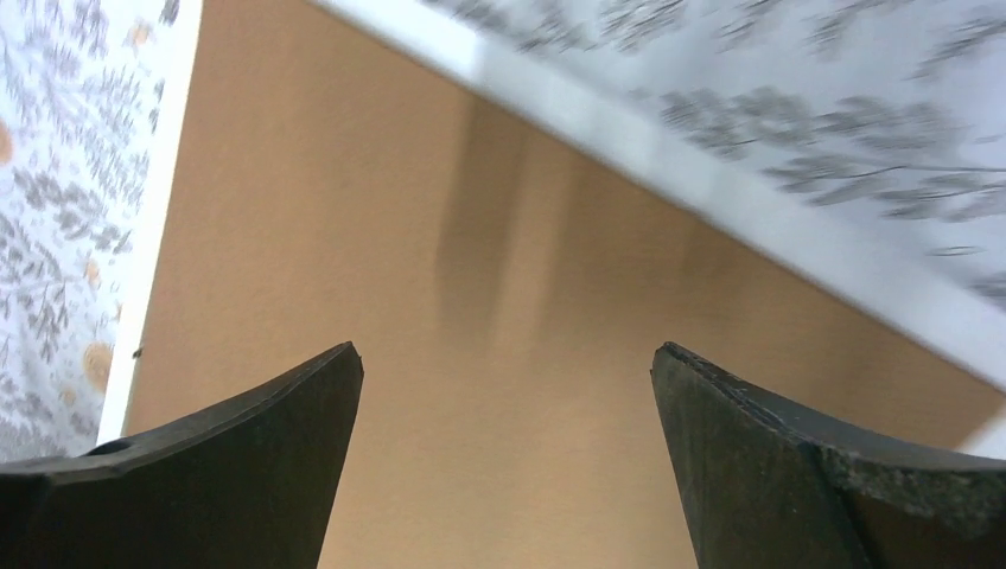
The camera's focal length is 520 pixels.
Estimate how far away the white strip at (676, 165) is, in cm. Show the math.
True size ≈ 1.9 cm
Opposite edges: (660, 194), (688, 145)
Size in pixels = sqrt((688 - 660)^2 + (194 - 145)^2) = 56 px
Depth = focal length * true size / size in pixels = 520 * 1.9 / 56 = 17.6 cm
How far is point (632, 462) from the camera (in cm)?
21.2
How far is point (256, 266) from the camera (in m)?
0.265
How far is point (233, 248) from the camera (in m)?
0.269
